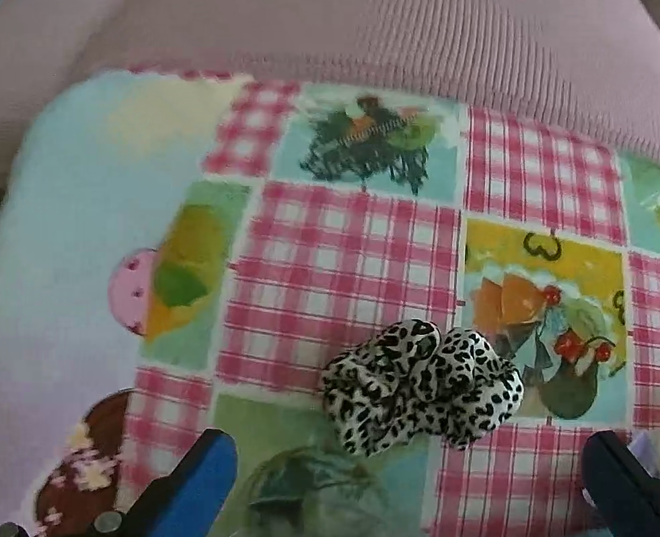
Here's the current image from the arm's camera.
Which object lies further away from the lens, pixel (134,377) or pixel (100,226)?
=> pixel (100,226)
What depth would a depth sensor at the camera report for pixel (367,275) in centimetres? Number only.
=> 22.3
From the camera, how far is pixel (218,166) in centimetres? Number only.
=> 25.7
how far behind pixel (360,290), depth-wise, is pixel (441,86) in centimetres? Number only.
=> 9.0
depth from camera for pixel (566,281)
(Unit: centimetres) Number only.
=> 22.0
